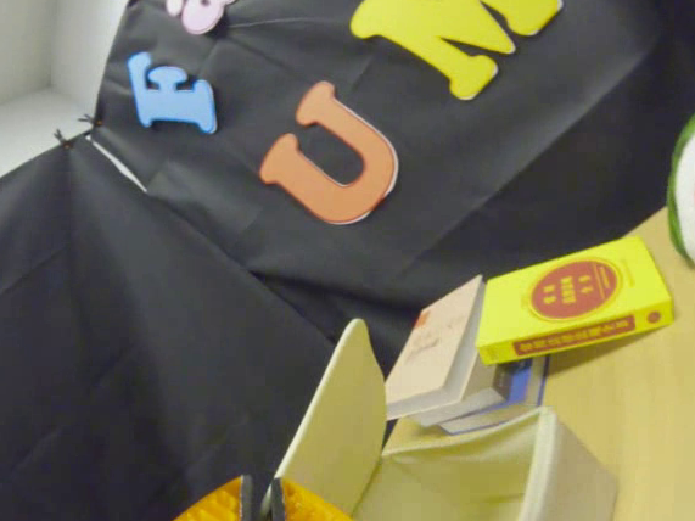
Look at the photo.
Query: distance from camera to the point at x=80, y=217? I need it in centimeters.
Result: about 94.0 cm
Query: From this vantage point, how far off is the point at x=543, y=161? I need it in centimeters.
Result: about 67.5 cm
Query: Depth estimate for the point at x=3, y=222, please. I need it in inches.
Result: about 30.7 in
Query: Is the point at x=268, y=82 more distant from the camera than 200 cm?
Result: nope
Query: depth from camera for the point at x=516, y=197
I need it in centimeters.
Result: about 74.1 cm
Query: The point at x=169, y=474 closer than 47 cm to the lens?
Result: nope
